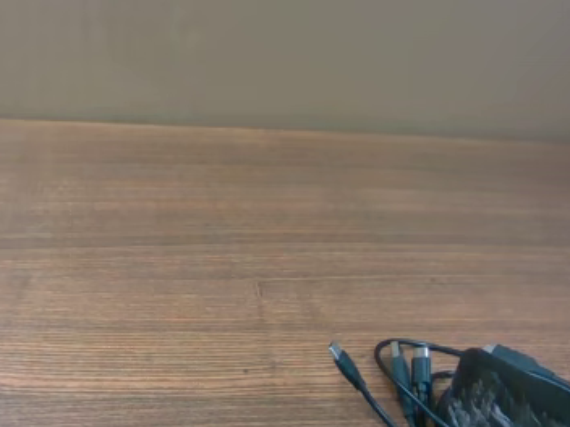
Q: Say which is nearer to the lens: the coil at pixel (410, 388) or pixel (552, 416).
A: Pixel (552, 416).
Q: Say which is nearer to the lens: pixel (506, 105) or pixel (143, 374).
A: Pixel (143, 374).
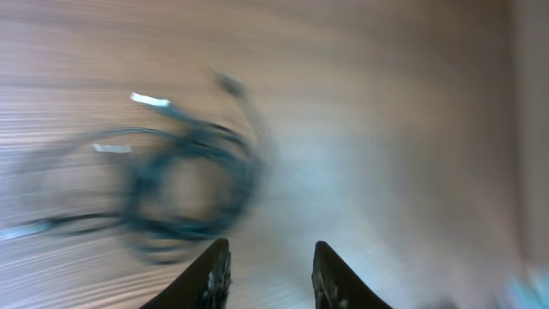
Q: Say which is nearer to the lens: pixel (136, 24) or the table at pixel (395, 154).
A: Pixel (136, 24).
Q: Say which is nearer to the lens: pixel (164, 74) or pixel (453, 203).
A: Pixel (164, 74).
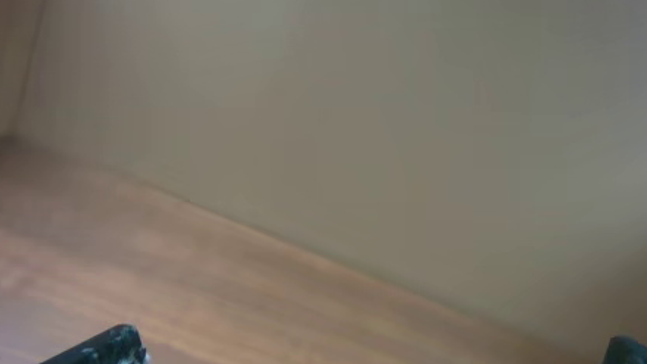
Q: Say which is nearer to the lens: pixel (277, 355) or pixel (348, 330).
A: Pixel (277, 355).
